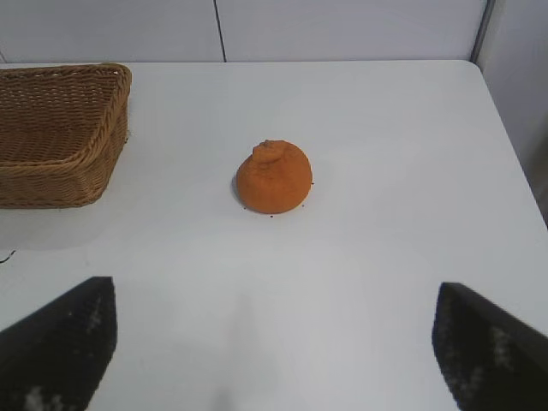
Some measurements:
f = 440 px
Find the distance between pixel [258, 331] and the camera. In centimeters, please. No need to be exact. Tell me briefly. The z-distance from the camera to pixel [258, 331] is 37 cm.
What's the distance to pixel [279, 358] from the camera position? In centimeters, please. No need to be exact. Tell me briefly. Along the camera's viewing axis, pixel [279, 358] is 36 cm out.
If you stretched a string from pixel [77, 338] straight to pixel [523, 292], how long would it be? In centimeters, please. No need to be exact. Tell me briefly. Pixel [77, 338] and pixel [523, 292] are 39 cm apart.
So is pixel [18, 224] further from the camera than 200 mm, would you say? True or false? True.
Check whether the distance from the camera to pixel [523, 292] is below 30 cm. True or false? False.
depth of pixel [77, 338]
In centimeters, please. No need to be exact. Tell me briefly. Measured from the camera, pixel [77, 338] is 10 cm away.
